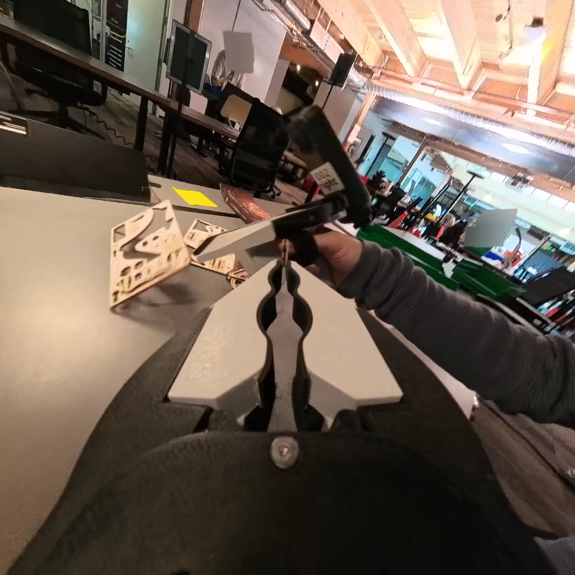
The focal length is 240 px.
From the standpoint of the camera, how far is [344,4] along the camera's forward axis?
15.395 ft

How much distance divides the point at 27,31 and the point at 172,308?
7.847 feet

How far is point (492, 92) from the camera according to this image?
188.05 inches

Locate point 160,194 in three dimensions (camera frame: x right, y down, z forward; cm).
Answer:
(-26.9, -19.6, 51.1)

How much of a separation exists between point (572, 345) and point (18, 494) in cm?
47.6

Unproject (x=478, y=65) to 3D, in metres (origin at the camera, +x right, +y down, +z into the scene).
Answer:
(3.567, -4.143, 4.507)

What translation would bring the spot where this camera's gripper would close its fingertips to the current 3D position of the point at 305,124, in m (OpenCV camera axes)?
(0.017, -0.135, 0.069)

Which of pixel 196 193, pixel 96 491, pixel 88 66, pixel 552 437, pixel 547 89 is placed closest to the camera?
pixel 96 491

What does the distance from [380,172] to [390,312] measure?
4999 mm

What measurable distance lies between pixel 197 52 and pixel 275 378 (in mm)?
2246

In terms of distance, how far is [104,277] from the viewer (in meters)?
0.271

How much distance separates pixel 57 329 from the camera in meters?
0.206

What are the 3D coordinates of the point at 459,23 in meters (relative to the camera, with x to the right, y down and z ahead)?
(2.569, -3.941, 3.602)

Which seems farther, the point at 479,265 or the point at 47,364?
the point at 479,265

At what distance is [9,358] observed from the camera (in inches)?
6.89

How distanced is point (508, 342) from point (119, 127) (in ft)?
15.010

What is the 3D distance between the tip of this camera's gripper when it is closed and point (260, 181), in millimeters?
2441

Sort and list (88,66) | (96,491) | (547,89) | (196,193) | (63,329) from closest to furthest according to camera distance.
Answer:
(96,491), (63,329), (196,193), (88,66), (547,89)

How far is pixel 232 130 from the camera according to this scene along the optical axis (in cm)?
241.9

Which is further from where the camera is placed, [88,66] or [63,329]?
[88,66]

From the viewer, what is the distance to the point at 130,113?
435.6cm

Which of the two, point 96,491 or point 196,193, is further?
point 196,193

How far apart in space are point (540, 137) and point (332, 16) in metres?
4.464

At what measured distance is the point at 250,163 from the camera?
7.155 feet

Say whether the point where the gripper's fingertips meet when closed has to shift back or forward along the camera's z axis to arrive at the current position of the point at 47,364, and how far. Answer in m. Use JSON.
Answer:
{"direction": "forward", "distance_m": 0.030}

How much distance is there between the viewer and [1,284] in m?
0.215

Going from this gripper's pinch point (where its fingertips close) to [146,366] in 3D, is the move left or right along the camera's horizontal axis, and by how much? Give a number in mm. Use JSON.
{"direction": "left", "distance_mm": 42}
